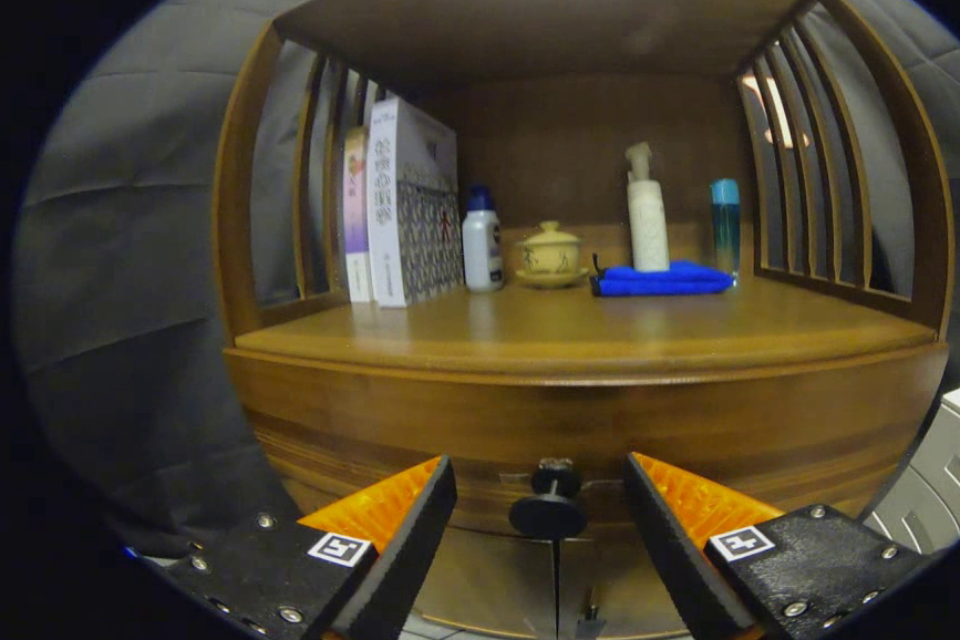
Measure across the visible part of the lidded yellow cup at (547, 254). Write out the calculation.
Physical size ≈ 6.8 cm
Edges: (518, 254), (580, 254)
Apparent size = 580 - 518 = 62 px
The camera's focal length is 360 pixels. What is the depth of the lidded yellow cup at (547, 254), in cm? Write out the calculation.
Distance from the camera = focal length × physical size / apparent size = 360 × 6.8 / 62 = 39.5 cm
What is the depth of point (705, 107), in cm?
42.0
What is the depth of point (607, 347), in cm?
19.6
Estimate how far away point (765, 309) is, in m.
0.250
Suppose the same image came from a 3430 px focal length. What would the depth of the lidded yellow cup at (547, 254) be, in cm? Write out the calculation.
Distance from the camera = focal length × physical size / apparent size = 3430 × 6.8 / 62 = 376.2 cm
